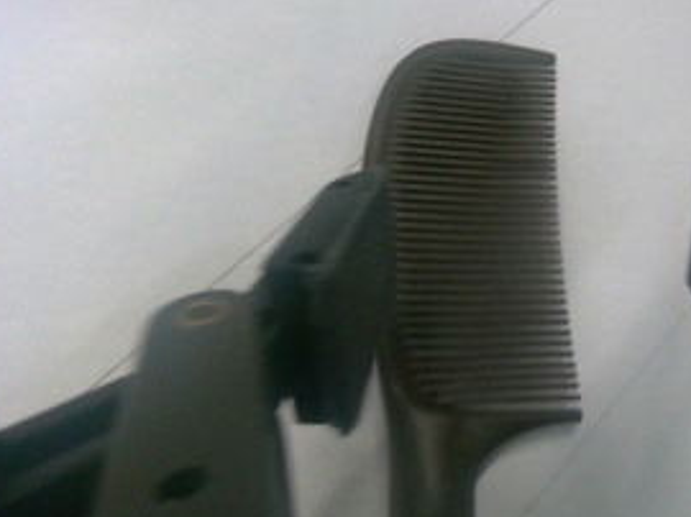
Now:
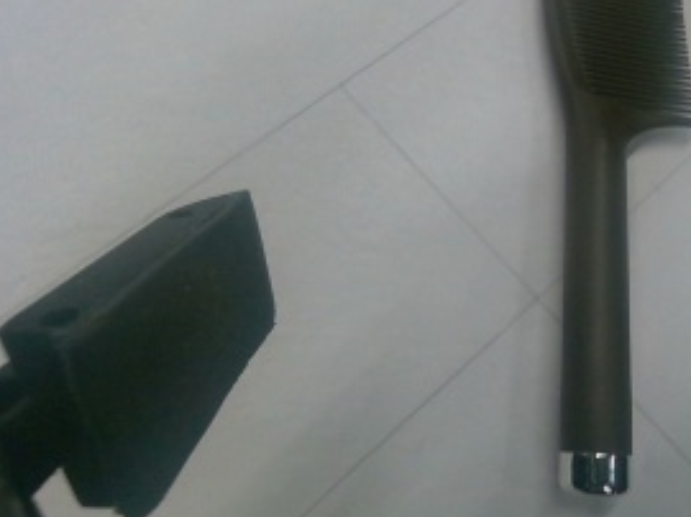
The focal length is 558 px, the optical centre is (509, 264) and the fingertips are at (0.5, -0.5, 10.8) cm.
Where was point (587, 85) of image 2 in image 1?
[424, 399]
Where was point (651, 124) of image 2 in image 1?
[511, 432]
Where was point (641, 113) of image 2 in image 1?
[497, 421]
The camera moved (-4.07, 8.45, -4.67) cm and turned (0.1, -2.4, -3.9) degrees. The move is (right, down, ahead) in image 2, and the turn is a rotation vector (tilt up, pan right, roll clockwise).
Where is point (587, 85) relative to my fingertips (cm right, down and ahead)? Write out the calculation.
Same point in image 1: (424, 399)
Lens distortion: small
With the camera's turn undone = (424, 399) rotated by (-0.1, 2.4, 3.9) degrees = (439, 394)
Disparity in y = 394 - 85 = 309 px
Pixels from centre = 394 - 264 = 130 px
Depth = (focal length · move down - pixels from centre · move ahead) / disparity = (558 · 8.45 - 130 · (-4.67)) / 309 = (4715.1 - (-607.1)) / 309 = 5322.2 / 309 = 17.2 cm
Right of the camera = (x - centre x) · depth / focal length = (587 - 509) · 17.2 / 558 = 2.4 cm
Down from the camera = (y - centre y) · depth / focal length = (85 - 264) · 17.2 / 558 = -5.5 cm
Offset = (right, down, depth) - fingertips = (2.4, -5.5, 17.2) - (0.5, -0.5, 10.8) = (1.9, -5.0, 6.4) cm
Between the fingers? no
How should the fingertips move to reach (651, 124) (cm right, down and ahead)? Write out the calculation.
Same point in image 1: (511, 432)
Lens distortion: small
With the camera's turn undone = (511, 432) rotated by (-0.1, 2.4, 3.9) degrees = (523, 434)
Disparity in y = 434 - 124 = 310 px
Pixels from centre = 434 - 264 = 170 px
Depth = (focal length · move down - pixels from centre · move ahead) / disparity = (558 · 8.45 - 170 · (-4.67)) / 310 = (4715.1 - (-793.9)) / 310 = 5509 / 310 = 17.8 cm
Right of the camera = (x - centre x) · depth / focal length = (651 - 509) · 17.8 / 558 = 4.5 cm
Down from the camera = (y - centre y) · depth / focal length = (124 - 264) · 17.8 / 558 = -4.5 cm
Offset = (right, down, depth) - fingertips = (4.5, -4.5, 17.8) - (0.5, -0.5, 10.8) = (4.0, -4.0, 7.0) cm
Between the fingers? no
